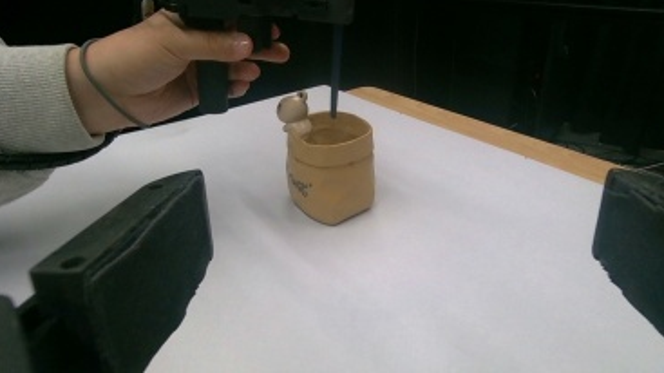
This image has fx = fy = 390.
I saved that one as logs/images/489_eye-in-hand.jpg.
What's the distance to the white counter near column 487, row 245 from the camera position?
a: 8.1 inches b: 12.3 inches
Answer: b
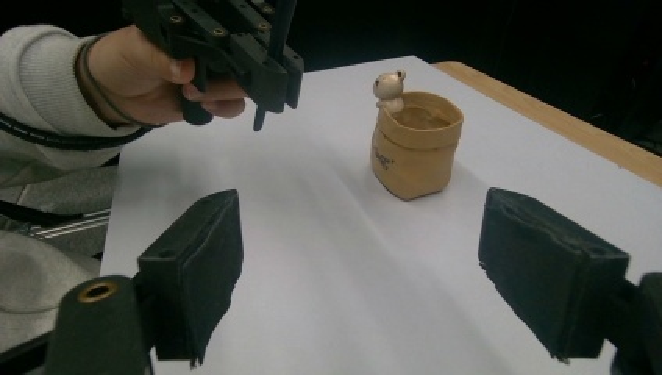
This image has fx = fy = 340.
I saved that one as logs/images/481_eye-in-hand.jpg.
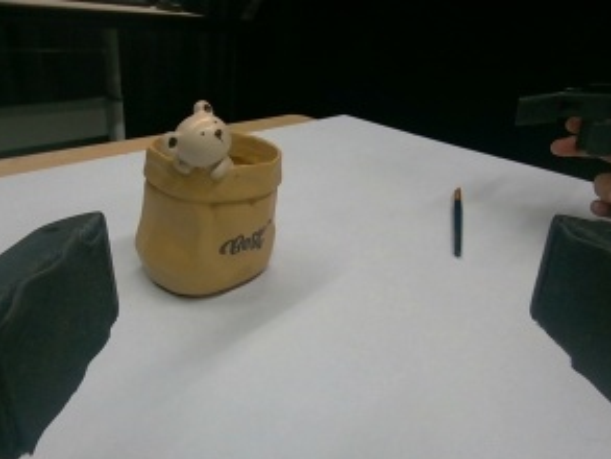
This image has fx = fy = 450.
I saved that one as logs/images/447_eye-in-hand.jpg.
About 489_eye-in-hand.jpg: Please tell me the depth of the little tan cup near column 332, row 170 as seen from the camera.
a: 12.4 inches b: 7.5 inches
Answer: a
